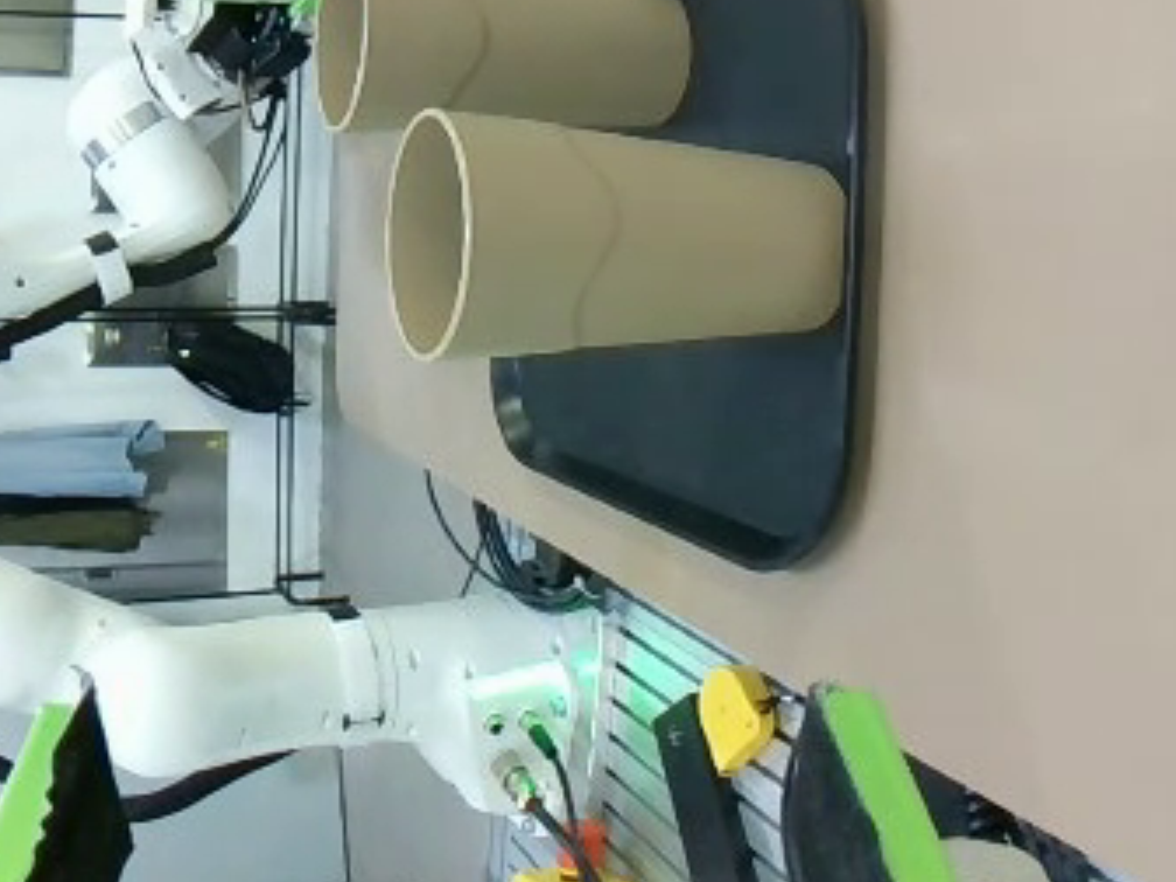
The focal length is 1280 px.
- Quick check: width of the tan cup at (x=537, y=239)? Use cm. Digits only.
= 7.1
